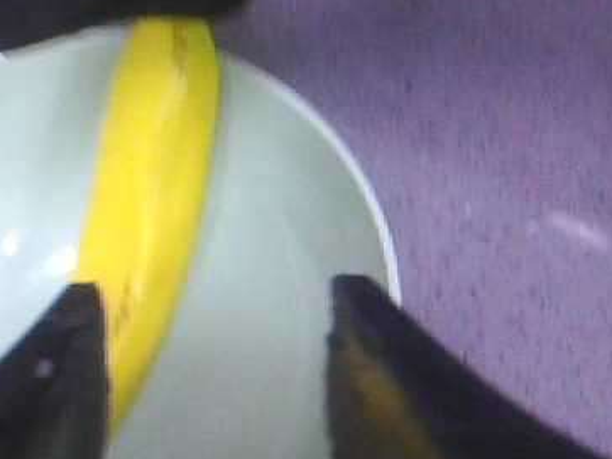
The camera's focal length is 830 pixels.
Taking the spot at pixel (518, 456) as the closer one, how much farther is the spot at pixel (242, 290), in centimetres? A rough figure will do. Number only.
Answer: 26
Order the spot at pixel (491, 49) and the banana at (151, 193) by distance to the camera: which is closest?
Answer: banana at (151, 193)
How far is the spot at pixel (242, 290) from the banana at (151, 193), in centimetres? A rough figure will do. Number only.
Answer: 6
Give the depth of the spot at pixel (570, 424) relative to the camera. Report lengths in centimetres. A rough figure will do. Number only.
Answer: 36
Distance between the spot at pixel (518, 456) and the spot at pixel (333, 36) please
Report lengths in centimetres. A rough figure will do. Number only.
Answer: 39
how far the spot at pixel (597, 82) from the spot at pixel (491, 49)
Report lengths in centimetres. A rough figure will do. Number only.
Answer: 6
